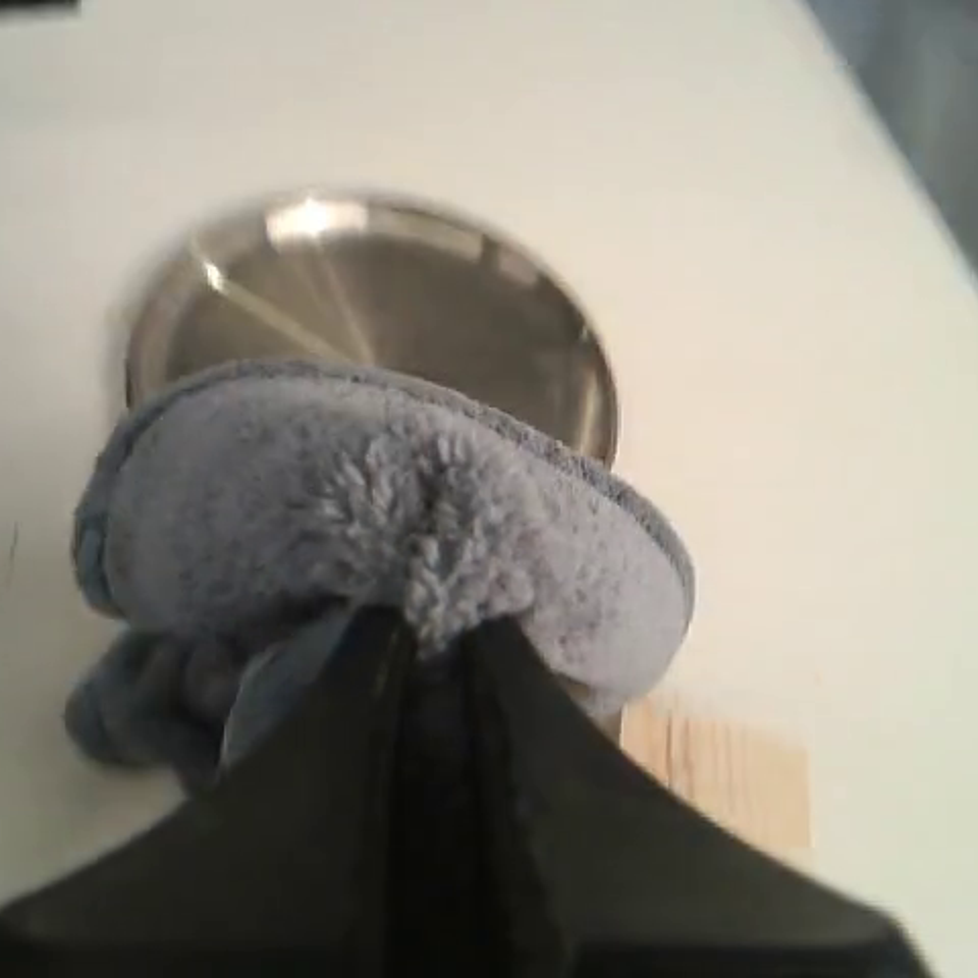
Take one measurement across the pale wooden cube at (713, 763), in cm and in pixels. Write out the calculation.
Real size ≈ 8.2 cm
Edge pixels: (625, 719), (811, 812)
Apparent size = √((811 - 625)² + (812 - 719)²) = 208 px
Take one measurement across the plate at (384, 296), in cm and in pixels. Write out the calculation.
Real size ≈ 25.7 cm
Edge pixels: (147, 287), (600, 343)
Apparent size = √((600 - 147)² + (343 - 287)²) = 456 px
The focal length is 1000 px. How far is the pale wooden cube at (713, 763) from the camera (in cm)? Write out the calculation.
Depth = focal length · real size / apparent size = 1000 · 8.2 / 208 = 39.4 cm
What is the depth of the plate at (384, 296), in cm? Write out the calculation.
Depth = focal length · real size / apparent size = 1000 · 25.7 / 456 = 56.4 cm
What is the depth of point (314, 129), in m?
0.645
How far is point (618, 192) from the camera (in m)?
0.668
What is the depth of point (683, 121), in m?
0.718
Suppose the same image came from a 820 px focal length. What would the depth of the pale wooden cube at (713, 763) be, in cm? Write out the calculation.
Depth = focal length · real size / apparent size = 820 · 8.2 / 208 = 32.3 cm
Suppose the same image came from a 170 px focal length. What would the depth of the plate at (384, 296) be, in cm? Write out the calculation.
Depth = focal length · real size / apparent size = 170 · 25.7 / 456 = 9.6 cm
